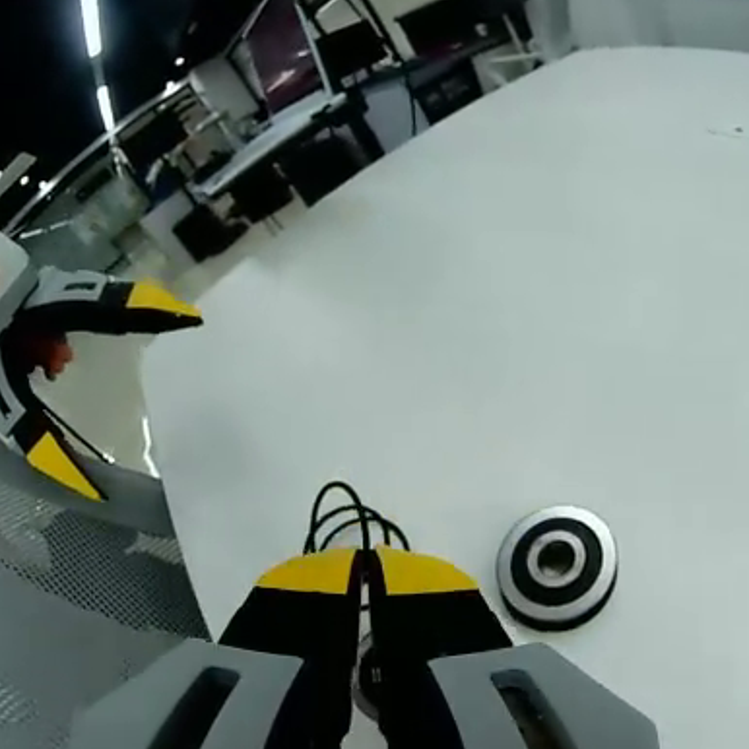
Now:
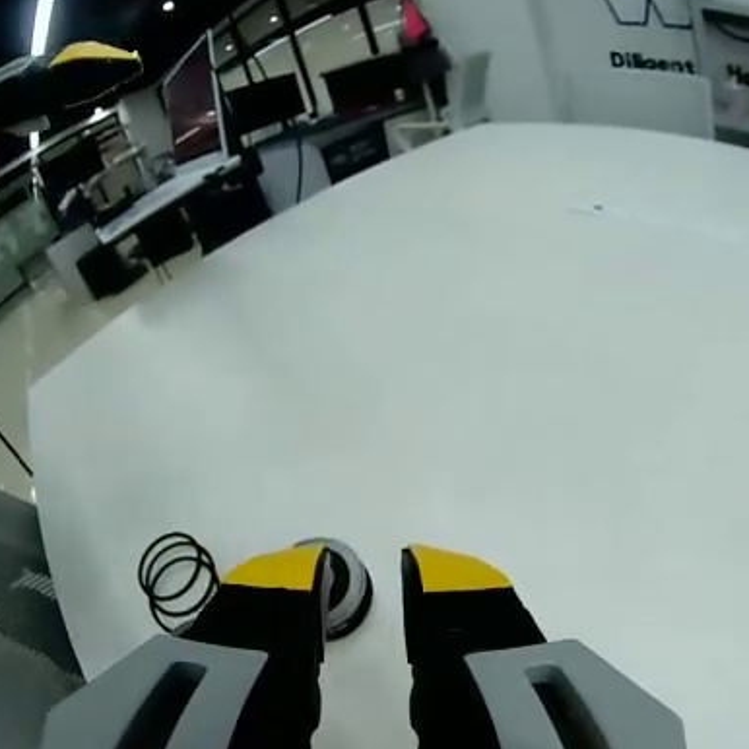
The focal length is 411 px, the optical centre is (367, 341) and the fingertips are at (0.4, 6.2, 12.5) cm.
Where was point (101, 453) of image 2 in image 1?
[230, 418]
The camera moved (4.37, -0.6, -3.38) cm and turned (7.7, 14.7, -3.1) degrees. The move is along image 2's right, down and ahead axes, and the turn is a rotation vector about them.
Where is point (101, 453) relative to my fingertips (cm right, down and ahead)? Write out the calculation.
Match in image 1: (230, 418)
Lens distortion: too large to triangulate
Depth ≈ 27.3 cm
Right of the camera ≈ -21.4 cm
Down from the camera ≈ 9.0 cm
From the fingertips = (right, down, depth) − fingertips = (-21.4, 9.0, 27.3) − (0.4, 6.2, 12.5) = (-21.8, 2.8, 14.8) cm
Between the fingers? no
